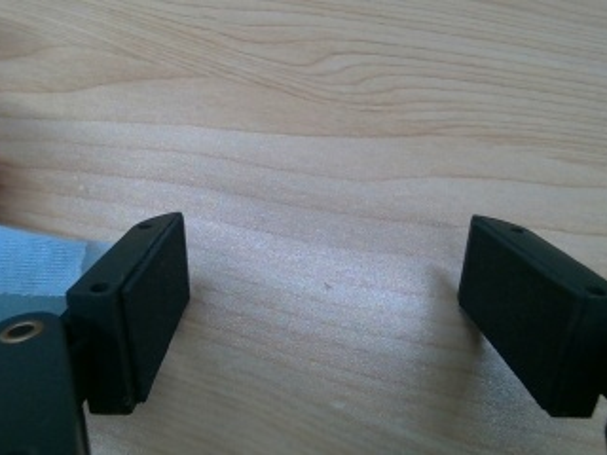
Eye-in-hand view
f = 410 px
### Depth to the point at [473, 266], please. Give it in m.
0.087 m.

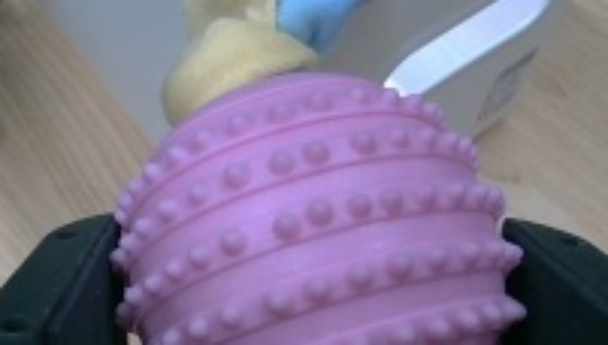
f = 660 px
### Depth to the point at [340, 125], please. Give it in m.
0.079 m.

